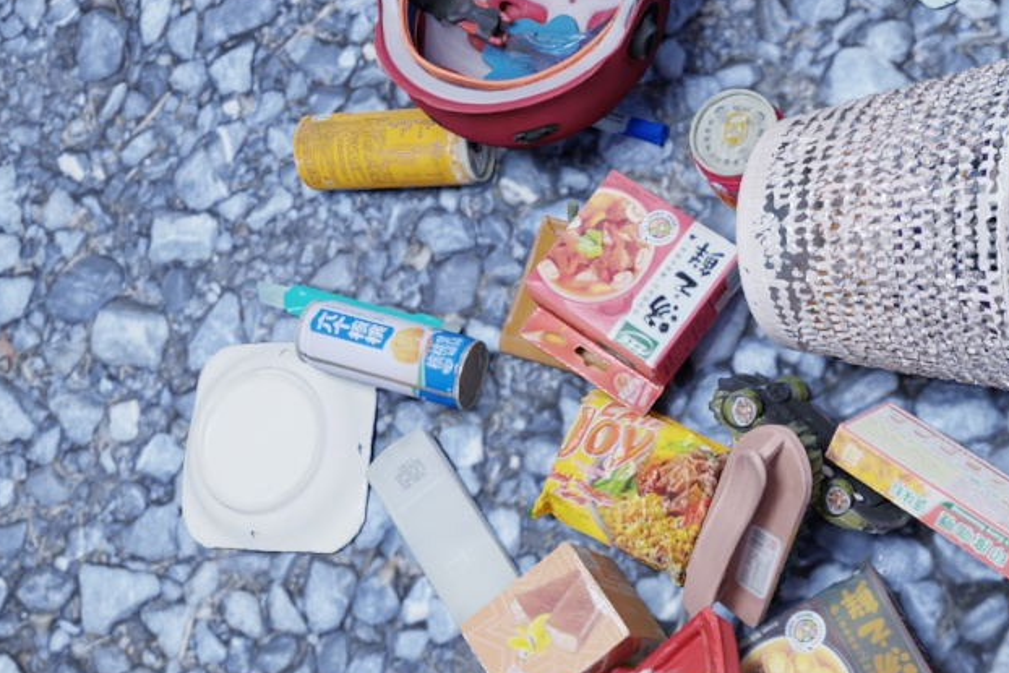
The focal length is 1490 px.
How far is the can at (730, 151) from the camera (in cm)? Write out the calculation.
Opposite edges: (762, 95), (712, 191)
True size ≈ 7.4 cm
Apparent size = √((762 - 712)² + (191 - 95)²) = 108 px
Distance from the camera = focal length × true size / apparent size = 1490 × 7.4 / 108 = 102.1 cm
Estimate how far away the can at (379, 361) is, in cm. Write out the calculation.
Opposite edges: (297, 329), (484, 379)
True size ≈ 14.2 cm
Apparent size = √((484 - 297)² + (379 - 329)²) = 194 px
Distance from the camera = focal length × true size / apparent size = 1490 × 14.2 / 194 = 109.1 cm
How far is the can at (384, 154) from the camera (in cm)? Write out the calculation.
Opposite edges: (294, 159), (500, 151)
True size ≈ 15.6 cm
Apparent size = √((500 - 294)² + (159 - 151)²) = 206 px
Distance from the camera = focal length × true size / apparent size = 1490 × 15.6 / 206 = 112.8 cm
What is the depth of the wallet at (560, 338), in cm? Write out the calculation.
Opposite edges: (506, 318), (664, 390)
True size ≈ 12.4 cm
Apparent size = √((664 - 506)² + (390 - 318)²) = 174 px
Distance from the camera = focal length × true size / apparent size = 1490 × 12.4 / 174 = 106.2 cm
